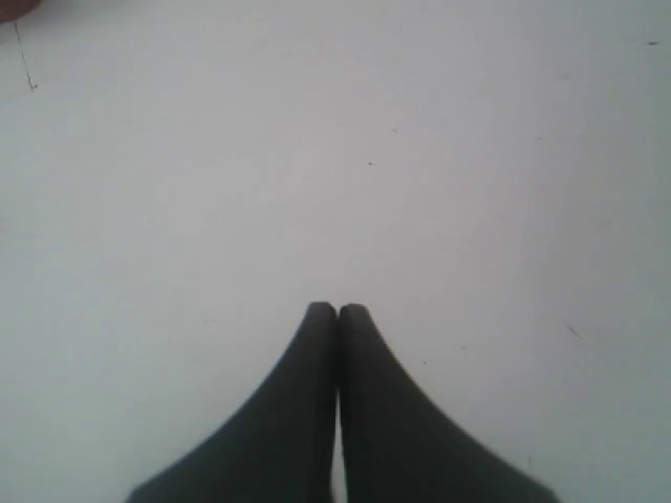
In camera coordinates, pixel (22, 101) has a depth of 0.260 m.
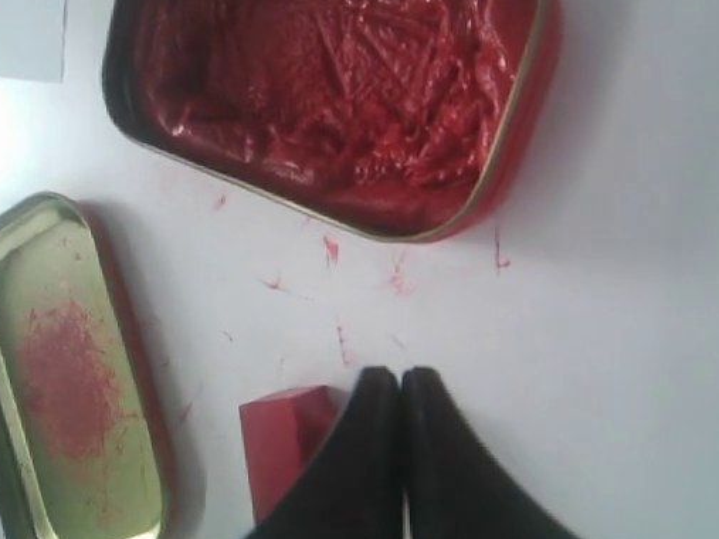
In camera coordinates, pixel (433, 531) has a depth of 0.070 m.
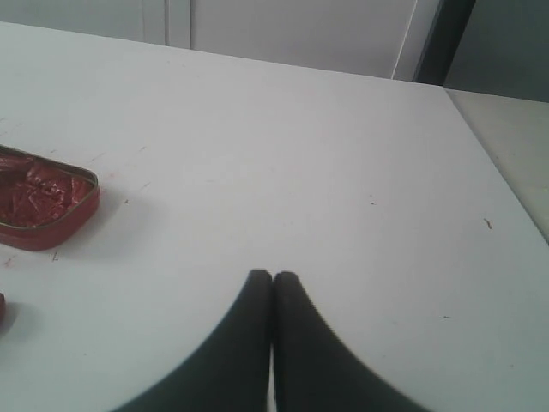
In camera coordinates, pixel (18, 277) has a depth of 0.305 m.
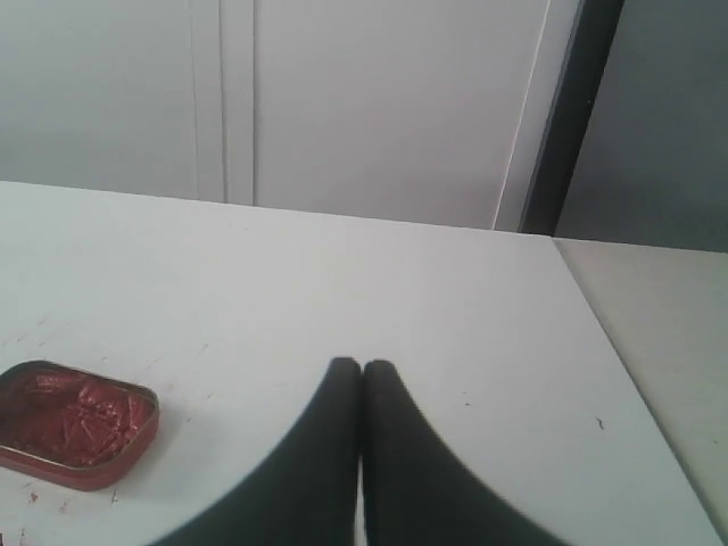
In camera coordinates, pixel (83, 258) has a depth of 0.648 m.
